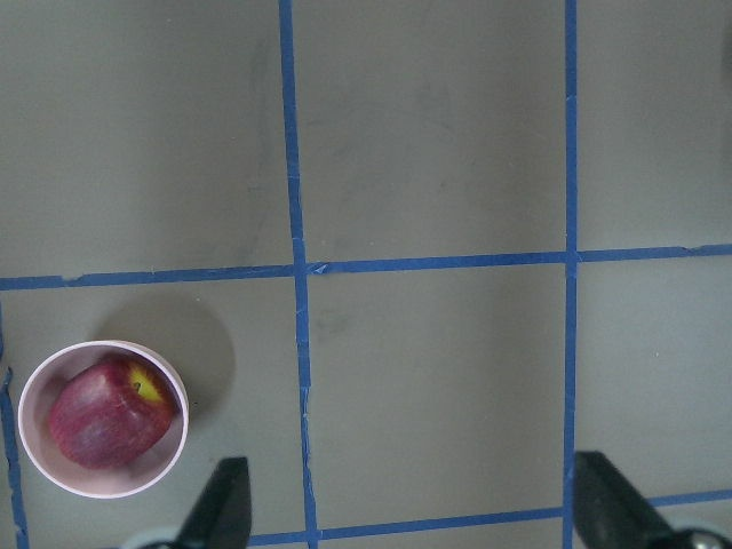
Gripper fingertips — closer to the apple or the small deep pink bowl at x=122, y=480?
Answer: The answer is the apple.
